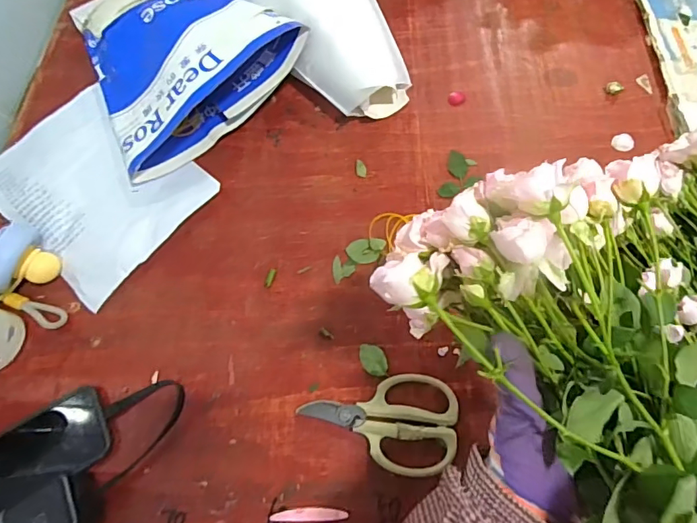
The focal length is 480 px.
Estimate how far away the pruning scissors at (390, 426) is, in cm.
48.3
